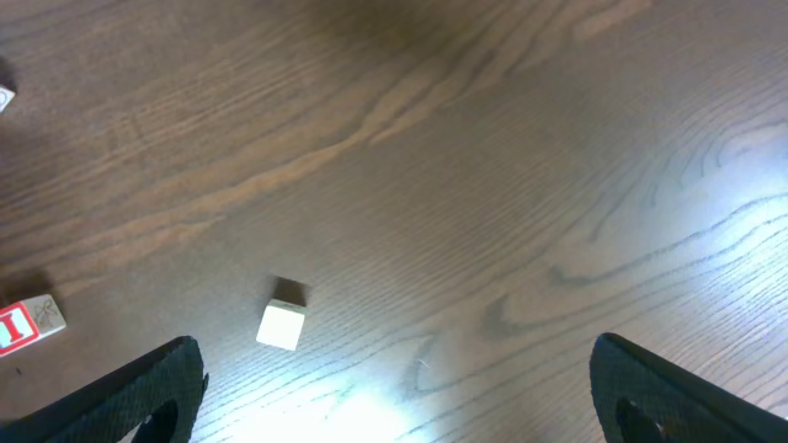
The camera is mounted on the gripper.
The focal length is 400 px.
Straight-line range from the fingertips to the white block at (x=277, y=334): 10 in.
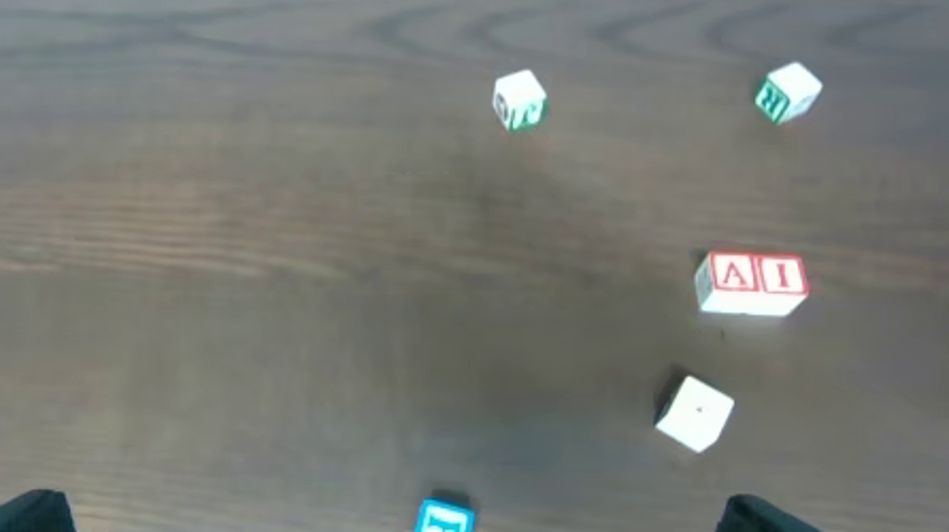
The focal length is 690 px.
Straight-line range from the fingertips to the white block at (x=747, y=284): 17 in.
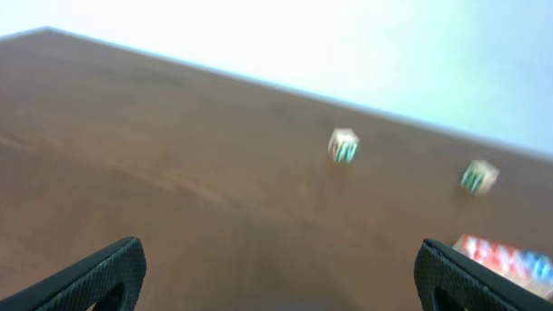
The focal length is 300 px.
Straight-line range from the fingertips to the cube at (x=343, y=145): 13 in.
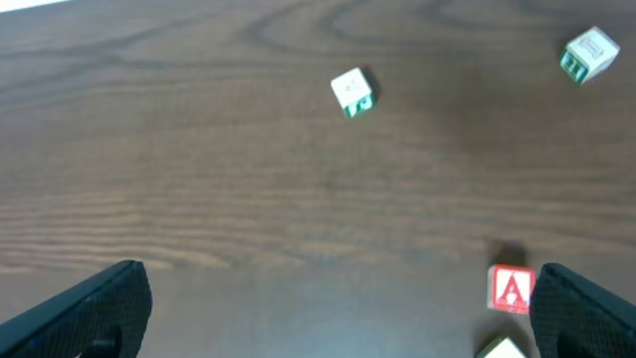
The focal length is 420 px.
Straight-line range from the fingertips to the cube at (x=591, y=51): 14 in.
